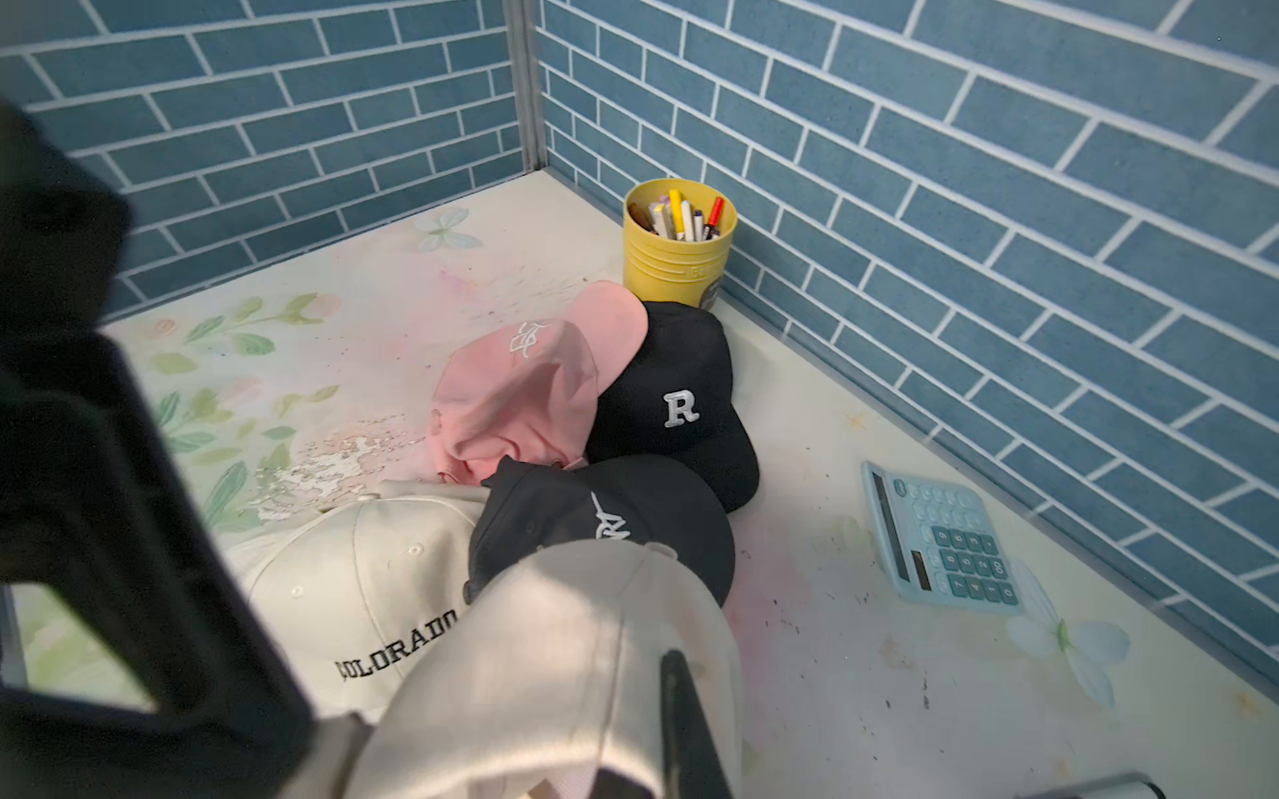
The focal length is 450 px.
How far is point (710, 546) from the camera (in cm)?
39.0
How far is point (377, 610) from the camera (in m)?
0.287
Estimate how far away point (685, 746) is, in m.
0.069
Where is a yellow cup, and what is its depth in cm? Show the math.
Pixel: (675, 260)
Endpoints: (623, 234), (730, 248)
Apparent size = √((730 - 623)² + (248 - 234)²) = 108 px
True size ≈ 10.8 cm
Distance = focal length · true size / apparent size = 450 · 10.8 / 108 = 45.0 cm
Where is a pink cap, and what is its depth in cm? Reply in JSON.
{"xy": [518, 395], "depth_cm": 38.3}
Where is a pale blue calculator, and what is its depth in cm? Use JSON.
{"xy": [941, 540], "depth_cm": 43.1}
